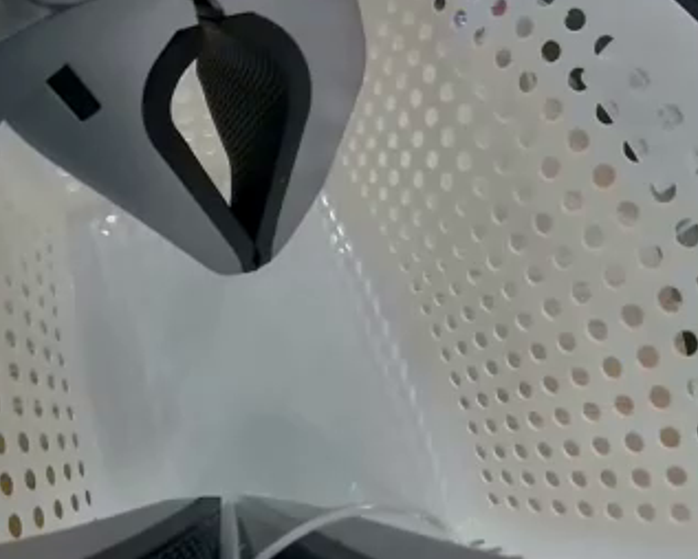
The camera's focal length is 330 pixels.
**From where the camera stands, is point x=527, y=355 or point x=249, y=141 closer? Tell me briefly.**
That would be point x=249, y=141.

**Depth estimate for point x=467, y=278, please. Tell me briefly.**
Point x=467, y=278 sits about 18.7 cm away.

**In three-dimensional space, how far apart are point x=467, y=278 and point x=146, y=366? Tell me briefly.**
Somewhere around 19.1 cm.

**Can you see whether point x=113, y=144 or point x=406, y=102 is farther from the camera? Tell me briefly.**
It would be point x=406, y=102.

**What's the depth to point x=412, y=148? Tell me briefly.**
19.9 cm, roughly.

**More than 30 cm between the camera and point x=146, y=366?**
No.

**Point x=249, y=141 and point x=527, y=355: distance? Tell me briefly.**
Looks like 15.3 cm.

